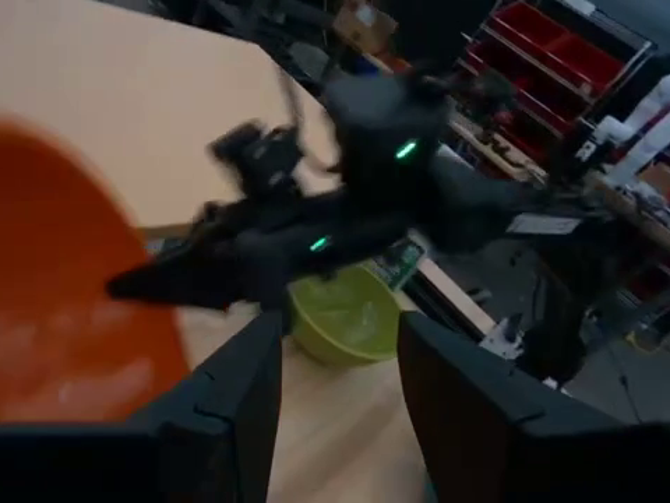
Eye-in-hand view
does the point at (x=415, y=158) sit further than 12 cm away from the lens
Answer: yep
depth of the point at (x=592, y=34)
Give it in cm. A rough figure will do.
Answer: Depth: 432 cm.
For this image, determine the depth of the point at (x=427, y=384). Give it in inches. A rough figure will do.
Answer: I'd say 3 in.
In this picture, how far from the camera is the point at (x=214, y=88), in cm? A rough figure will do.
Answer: About 104 cm from the camera.
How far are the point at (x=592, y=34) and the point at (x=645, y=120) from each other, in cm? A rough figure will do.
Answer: It comes to 242 cm.
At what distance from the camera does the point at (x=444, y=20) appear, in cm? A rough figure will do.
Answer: Looks like 444 cm.
